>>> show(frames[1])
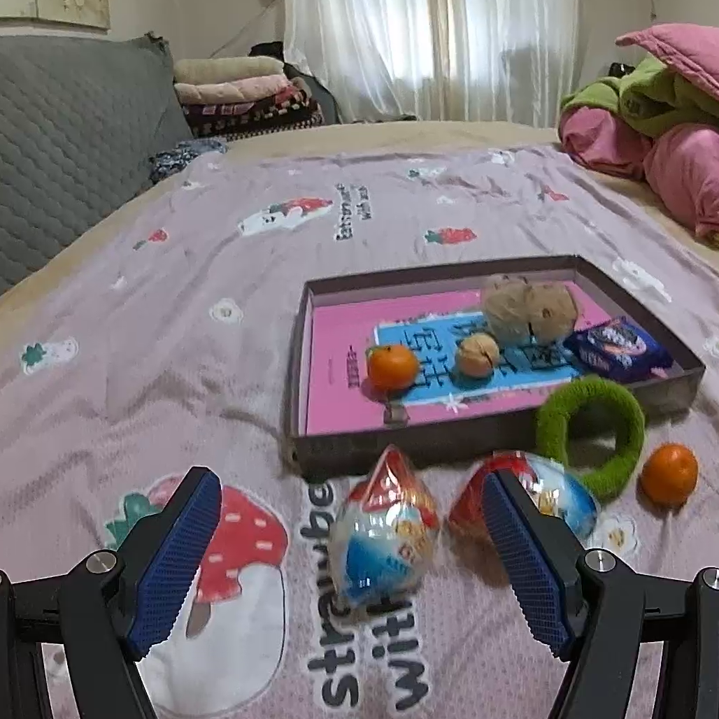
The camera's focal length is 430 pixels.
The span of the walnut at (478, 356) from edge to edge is 1.3 inches.
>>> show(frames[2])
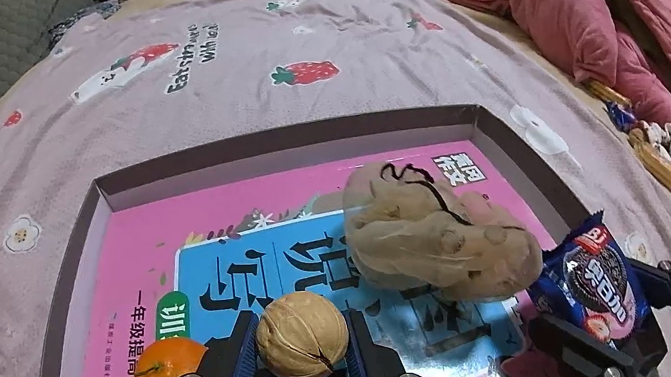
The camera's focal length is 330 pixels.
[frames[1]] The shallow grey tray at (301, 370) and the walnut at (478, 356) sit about 5.2 inches from each other.
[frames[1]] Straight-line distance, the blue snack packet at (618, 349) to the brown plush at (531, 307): 3.1 inches.
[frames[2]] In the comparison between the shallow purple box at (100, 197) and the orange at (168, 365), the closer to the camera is the orange.
